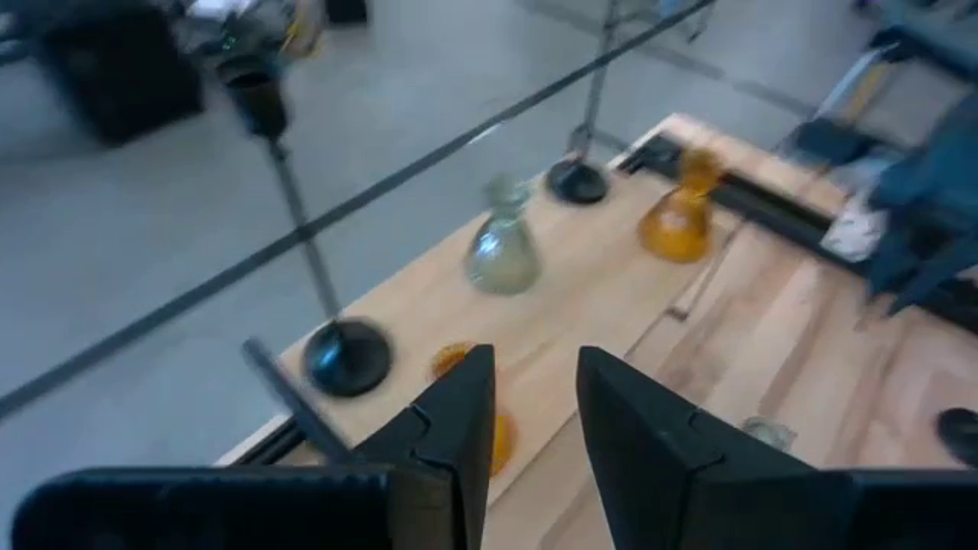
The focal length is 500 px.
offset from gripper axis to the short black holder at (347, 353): 11.7 cm to the left and 11.9 cm down.
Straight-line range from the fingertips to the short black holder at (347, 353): 28.0 cm.
